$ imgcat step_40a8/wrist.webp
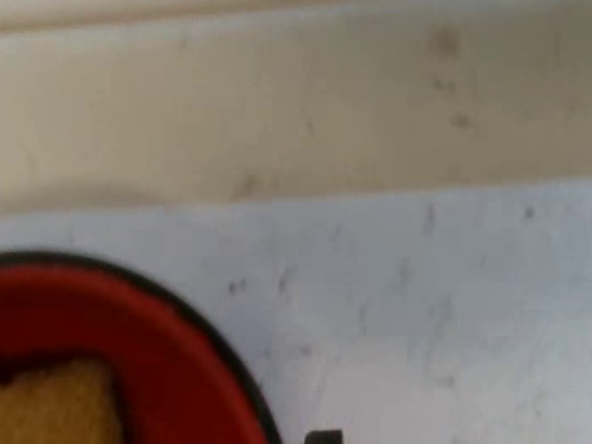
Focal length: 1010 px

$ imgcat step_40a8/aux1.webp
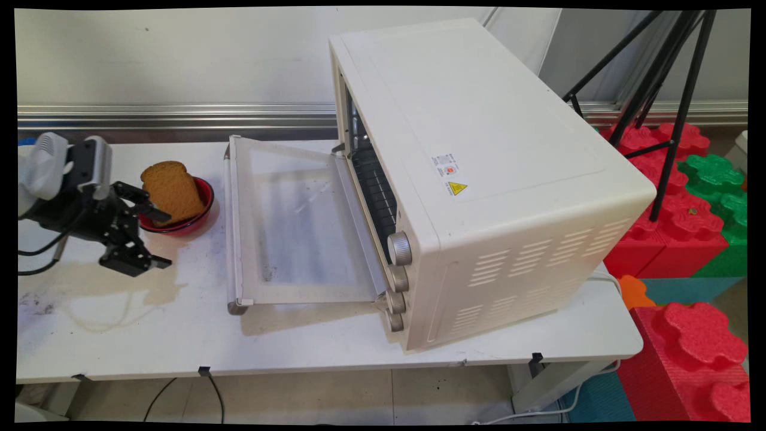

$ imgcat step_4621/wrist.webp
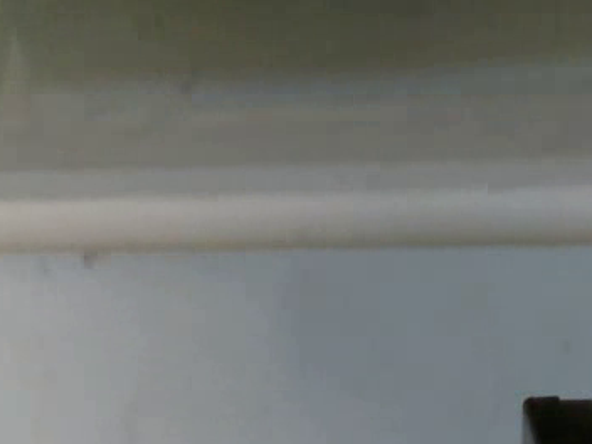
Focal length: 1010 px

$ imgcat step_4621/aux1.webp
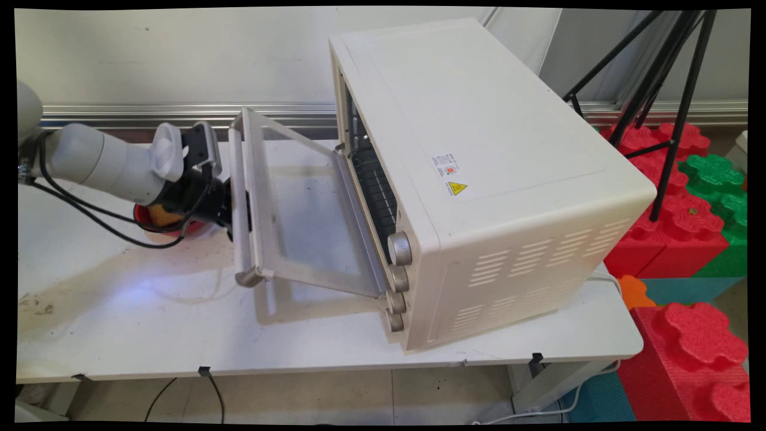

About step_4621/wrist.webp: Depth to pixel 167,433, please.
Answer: 30.1 cm
